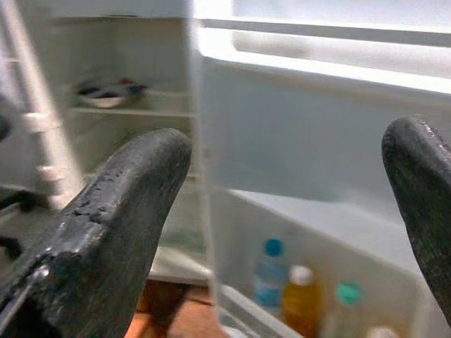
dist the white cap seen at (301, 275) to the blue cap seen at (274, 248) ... 6.2 centimeters
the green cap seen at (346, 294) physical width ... 3.3 centimeters
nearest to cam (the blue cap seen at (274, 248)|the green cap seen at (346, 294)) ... The green cap
